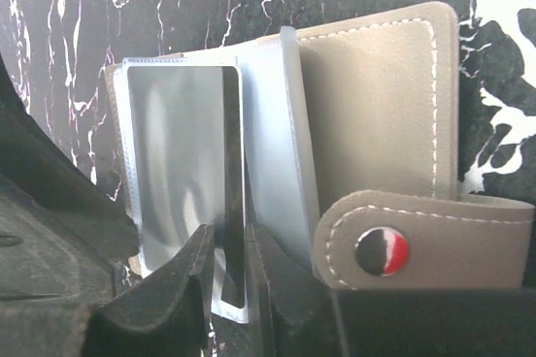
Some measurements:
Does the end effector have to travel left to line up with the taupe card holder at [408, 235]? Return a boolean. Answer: false
